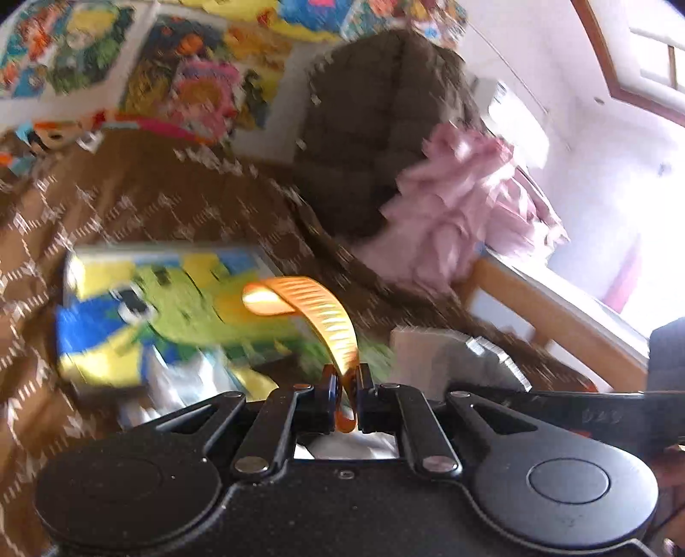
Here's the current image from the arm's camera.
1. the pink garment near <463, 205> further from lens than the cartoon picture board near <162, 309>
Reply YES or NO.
YES
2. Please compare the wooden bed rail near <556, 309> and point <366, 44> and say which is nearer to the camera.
wooden bed rail near <556, 309>
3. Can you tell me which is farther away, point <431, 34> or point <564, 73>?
point <564, 73>
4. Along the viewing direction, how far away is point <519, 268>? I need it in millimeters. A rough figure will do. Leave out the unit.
587
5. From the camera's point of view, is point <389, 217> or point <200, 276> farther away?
point <389, 217>
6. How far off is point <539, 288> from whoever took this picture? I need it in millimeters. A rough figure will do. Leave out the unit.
523
